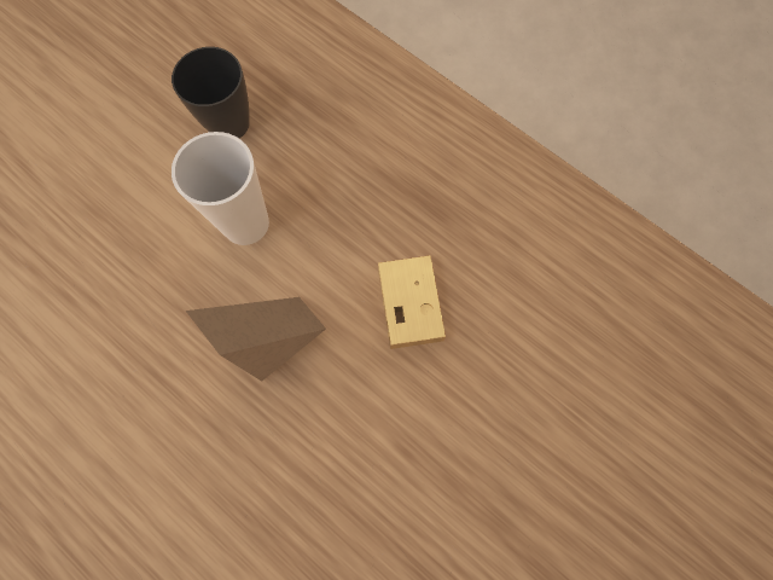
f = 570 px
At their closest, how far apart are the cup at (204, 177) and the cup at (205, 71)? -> approximately 5.5 cm
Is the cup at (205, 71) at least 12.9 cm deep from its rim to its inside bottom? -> no
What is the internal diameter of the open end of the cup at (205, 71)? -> approximately 6.3 cm
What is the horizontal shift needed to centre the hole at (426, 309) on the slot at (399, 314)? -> approximately 2.6 cm
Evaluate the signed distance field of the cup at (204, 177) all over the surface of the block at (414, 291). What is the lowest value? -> approximately 11.9 cm
